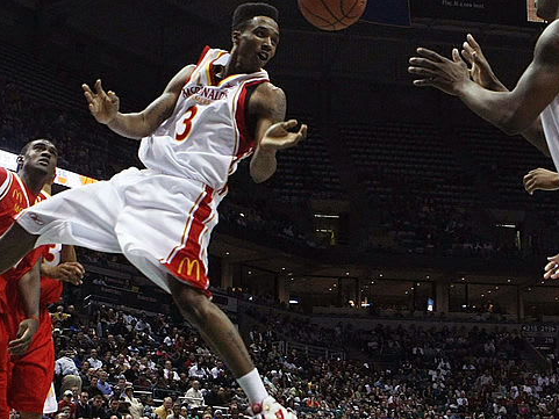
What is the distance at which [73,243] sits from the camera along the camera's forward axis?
376 cm

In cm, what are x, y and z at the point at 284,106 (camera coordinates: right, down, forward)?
(2, -42, 407)

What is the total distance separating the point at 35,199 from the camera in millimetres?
4966

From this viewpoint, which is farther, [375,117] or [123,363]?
[375,117]

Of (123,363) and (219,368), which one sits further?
(219,368)

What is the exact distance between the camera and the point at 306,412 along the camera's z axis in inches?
722

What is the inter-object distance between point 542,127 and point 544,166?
28.2 metres

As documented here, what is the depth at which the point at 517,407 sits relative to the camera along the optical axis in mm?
24411

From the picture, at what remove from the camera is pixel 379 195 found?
29.9 m

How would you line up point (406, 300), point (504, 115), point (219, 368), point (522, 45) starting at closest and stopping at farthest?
1. point (504, 115)
2. point (219, 368)
3. point (522, 45)
4. point (406, 300)

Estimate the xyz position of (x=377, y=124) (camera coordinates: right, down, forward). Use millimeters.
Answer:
(3032, -2633, 30934)

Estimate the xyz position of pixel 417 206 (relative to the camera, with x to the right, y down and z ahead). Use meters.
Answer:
(4.18, -0.11, 30.06)

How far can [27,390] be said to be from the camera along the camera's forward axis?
4733 millimetres

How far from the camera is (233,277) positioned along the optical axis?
30.4 metres

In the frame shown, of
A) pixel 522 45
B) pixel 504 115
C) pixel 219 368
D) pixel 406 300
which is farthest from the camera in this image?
pixel 406 300

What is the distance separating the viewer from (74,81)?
26.7 m

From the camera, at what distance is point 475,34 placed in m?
27.2

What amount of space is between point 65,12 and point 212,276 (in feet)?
27.4

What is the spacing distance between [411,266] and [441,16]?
8.74m

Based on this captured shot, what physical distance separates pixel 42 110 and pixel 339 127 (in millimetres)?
9609

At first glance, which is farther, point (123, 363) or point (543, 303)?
point (543, 303)

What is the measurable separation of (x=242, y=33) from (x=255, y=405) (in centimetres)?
155

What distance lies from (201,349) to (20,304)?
1710cm
